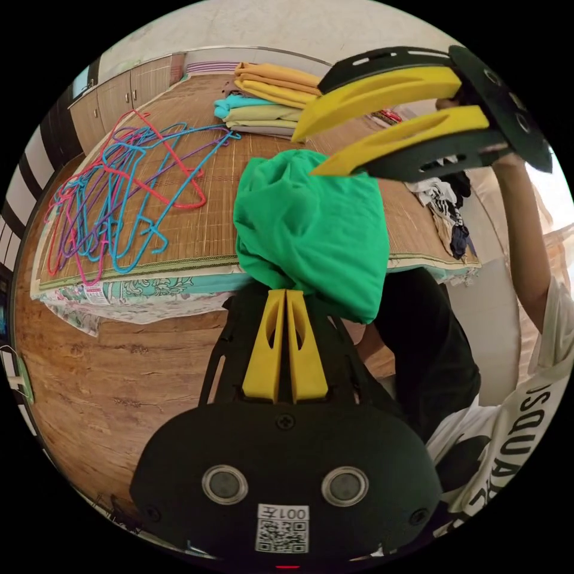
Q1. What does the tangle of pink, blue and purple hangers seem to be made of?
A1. Plastic, by the look of it

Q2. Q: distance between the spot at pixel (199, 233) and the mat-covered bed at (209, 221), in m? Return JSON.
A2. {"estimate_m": 0.027}

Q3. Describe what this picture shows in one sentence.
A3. A fisheye view shows a person using black and yellow grippers to handle a green cloth at the edge of a mat-covered bed, with colourful hangers and a stack of folded fabric on it.

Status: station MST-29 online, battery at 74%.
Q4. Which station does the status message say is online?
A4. The station online is MST-29.

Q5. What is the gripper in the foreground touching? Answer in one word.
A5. Fabric

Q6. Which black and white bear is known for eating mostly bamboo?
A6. The giant panda

